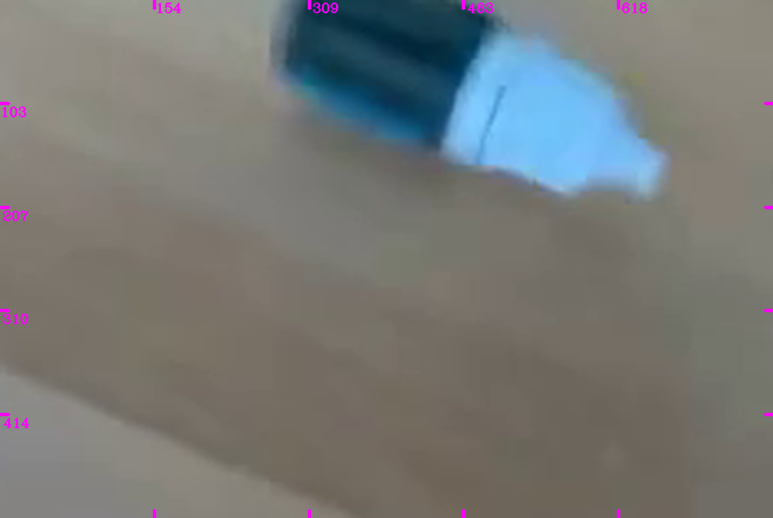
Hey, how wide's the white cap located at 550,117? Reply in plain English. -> I'd estimate 1.7 centimeters.
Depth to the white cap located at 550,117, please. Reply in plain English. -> That's 13.7 centimeters.
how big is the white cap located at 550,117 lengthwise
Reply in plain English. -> Around 2.9 centimeters long.
